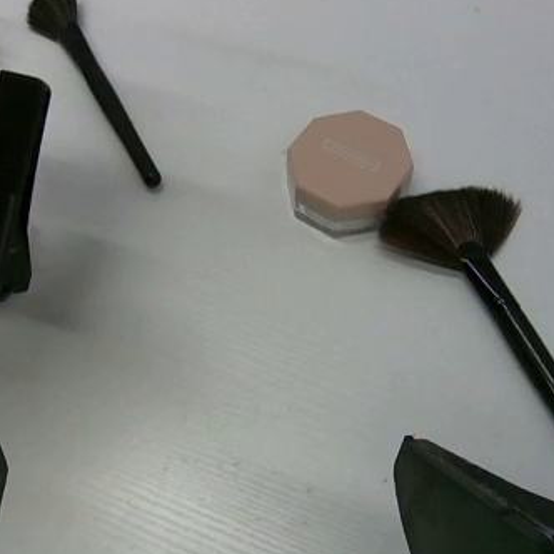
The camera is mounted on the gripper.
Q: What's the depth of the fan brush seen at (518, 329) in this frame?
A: Somewhere near 32 centimetres.
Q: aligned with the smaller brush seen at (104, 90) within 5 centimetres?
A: no
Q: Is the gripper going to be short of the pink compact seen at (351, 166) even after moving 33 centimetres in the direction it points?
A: no
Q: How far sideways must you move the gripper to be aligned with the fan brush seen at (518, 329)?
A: 16 centimetres right.
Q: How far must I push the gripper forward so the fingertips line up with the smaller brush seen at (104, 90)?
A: The smaller brush seen at (104, 90) is 32 centimetres ahead.
